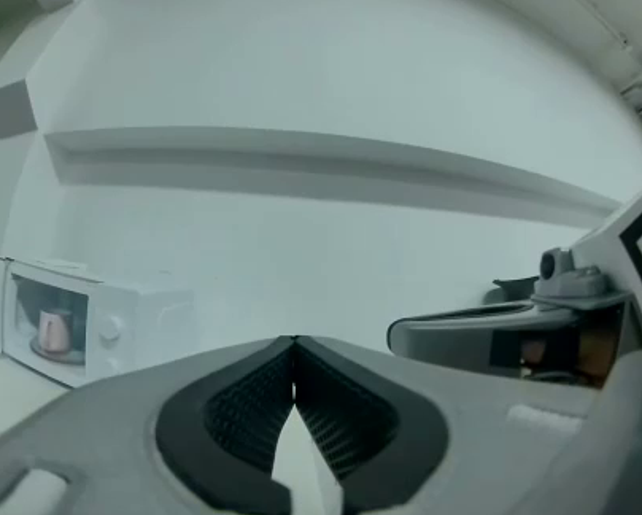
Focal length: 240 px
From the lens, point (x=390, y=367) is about 8.0 centimeters away.
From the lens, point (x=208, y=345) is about 69.5 centimeters away.
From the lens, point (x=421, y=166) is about 81.9 centimeters away.
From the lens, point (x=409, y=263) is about 82.6 centimeters away.
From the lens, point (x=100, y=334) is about 31.7 centimeters away.
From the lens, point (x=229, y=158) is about 75.2 centimeters away.
